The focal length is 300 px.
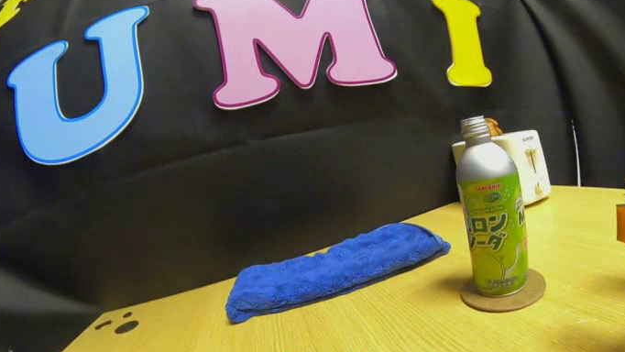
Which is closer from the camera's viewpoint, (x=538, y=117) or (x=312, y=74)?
(x=312, y=74)

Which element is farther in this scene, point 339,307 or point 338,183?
point 338,183

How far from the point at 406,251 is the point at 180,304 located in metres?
0.43

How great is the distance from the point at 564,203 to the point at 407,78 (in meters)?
0.44

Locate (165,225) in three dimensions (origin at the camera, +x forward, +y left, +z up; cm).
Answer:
(50.7, 28.4, -9.5)

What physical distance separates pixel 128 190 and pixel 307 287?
0.39 m

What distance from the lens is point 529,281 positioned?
0.23 meters

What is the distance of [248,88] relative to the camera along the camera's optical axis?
1.690 ft

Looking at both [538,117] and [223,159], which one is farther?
[538,117]

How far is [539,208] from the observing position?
1.445 feet

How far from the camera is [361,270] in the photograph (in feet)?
1.26

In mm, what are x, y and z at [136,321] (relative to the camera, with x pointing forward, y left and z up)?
(428, 352, -298)

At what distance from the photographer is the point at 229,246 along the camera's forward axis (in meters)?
0.55

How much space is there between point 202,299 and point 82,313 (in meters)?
0.35

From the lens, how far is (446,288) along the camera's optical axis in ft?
0.94

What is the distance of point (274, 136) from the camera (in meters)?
0.54

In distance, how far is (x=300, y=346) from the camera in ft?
0.84

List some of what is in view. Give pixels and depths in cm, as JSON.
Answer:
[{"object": "folded blue cloth", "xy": [337, 269], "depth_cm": 40.4}, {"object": "bottle", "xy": [493, 221], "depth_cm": 21.2}]
